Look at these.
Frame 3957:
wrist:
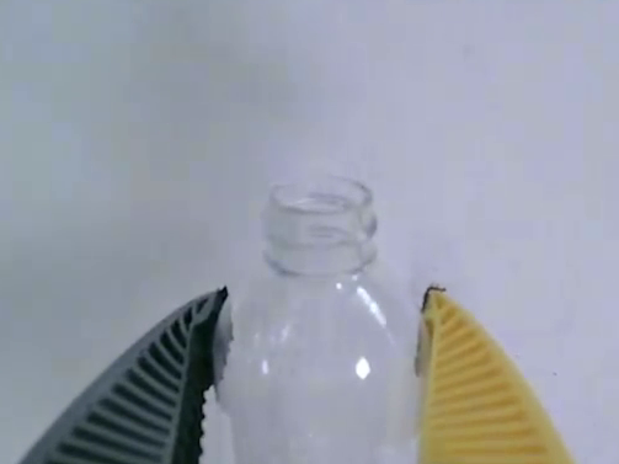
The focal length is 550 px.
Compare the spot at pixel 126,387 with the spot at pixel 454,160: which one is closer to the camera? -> The spot at pixel 126,387.
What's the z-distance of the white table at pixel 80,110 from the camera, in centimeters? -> Roughly 26.4 centimetres.
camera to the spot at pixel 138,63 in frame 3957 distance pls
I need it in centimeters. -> Roughly 26.8 centimetres.
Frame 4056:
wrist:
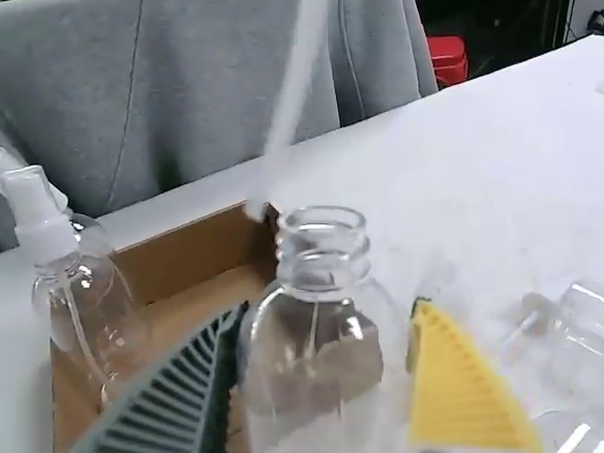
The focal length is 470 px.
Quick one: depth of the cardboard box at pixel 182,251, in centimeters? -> Roughly 33.3 centimetres.
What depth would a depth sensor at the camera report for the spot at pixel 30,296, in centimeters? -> Roughly 36.6 centimetres.
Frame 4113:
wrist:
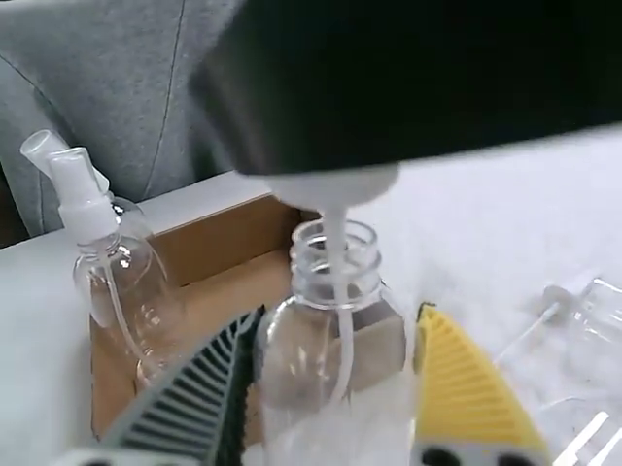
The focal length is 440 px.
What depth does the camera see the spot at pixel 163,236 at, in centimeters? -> Roughly 31.3 centimetres.
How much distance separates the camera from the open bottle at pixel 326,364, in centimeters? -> Roughly 10.2 centimetres.
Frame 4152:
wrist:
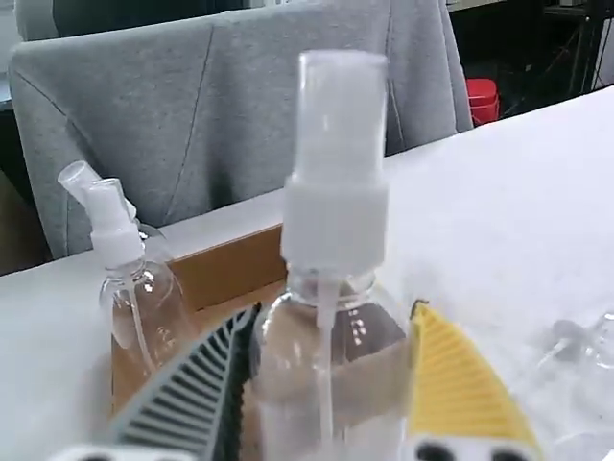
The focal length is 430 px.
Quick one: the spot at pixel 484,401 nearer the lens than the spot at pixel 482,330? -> Yes.
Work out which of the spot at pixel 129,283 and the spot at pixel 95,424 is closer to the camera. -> The spot at pixel 129,283.
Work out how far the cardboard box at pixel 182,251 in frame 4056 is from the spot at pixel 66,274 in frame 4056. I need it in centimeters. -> Roughly 11.7 centimetres.
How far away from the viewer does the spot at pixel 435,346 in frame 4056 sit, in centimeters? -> Roughly 10.6 centimetres.
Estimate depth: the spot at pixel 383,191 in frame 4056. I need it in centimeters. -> Roughly 42.7 centimetres.
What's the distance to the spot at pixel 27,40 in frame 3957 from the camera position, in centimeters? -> Roughly 27.0 centimetres.
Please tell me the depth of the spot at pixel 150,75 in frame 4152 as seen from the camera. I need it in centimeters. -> Roughly 39.5 centimetres.
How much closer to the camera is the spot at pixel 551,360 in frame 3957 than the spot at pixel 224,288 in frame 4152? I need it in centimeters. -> 10.5 centimetres.
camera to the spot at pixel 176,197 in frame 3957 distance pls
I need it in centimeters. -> Roughly 25.5 centimetres.
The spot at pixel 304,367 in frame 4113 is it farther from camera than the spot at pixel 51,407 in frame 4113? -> No.
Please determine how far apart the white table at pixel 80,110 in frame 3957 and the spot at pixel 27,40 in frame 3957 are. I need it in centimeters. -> Roughly 4.7 centimetres.
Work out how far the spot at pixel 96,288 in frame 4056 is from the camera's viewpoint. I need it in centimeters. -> Roughly 23.4 centimetres.
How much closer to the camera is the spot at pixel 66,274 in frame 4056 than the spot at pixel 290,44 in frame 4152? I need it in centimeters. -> 21.1 centimetres.
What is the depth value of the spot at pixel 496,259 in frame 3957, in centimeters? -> Roughly 24.8 centimetres.
